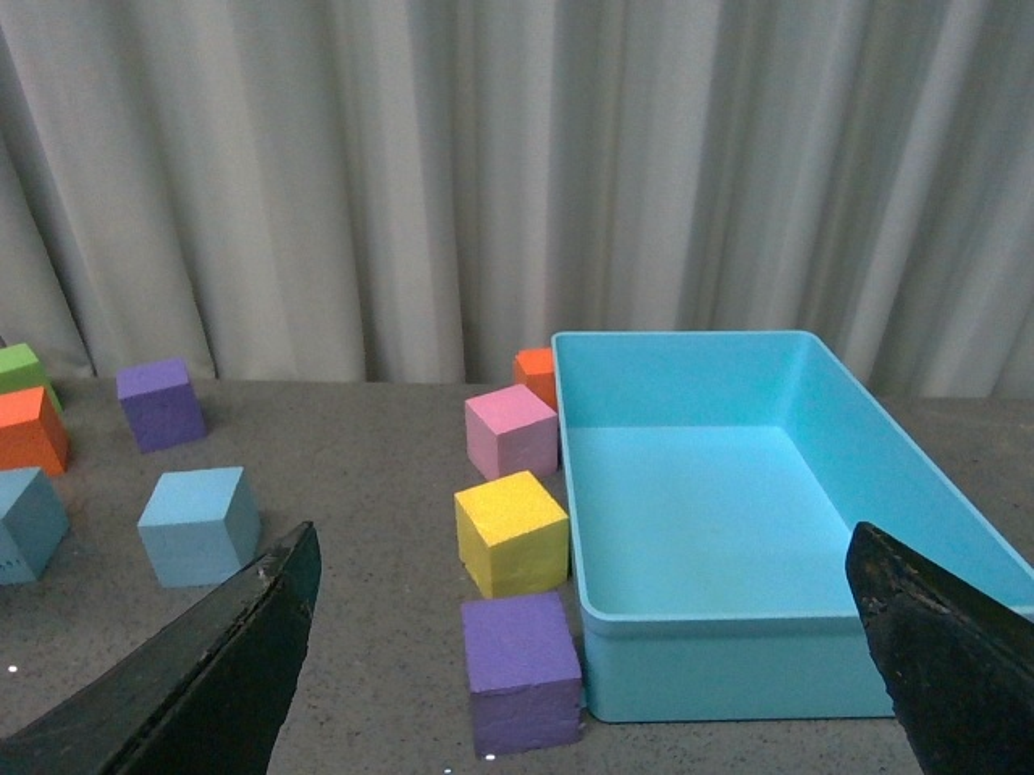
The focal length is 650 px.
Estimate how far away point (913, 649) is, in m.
0.085
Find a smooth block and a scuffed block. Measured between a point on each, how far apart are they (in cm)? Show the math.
Smooth block: pixel (197, 525), depth ≈ 43.2 cm
Scuffed block: pixel (25, 520), depth ≈ 46.1 cm
Difference in the image plane ≈ 14.0 cm
Depth difference = 46.1 - 43.2 = 2.9 cm
Total distance = √(difference in the image plane² + depth difference²) = √(14.0² + 2.9²) = 14.3 cm
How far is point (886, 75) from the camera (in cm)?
58.5
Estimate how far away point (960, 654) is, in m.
0.077
